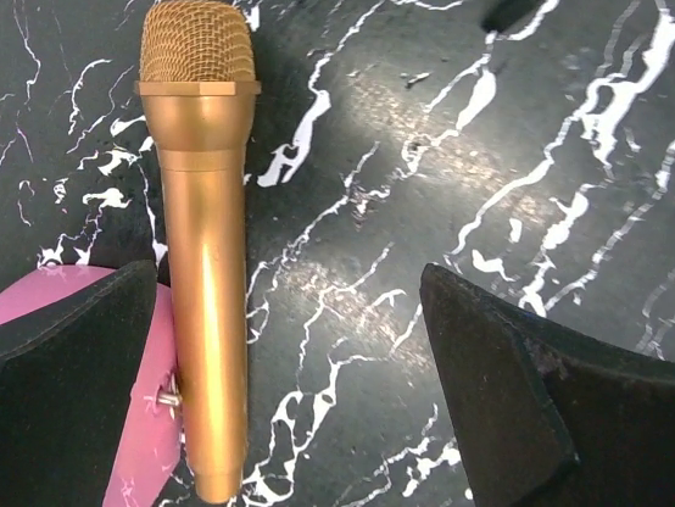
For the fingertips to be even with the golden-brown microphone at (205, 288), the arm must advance 2.6 centimeters.
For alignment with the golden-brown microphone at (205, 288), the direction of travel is left.
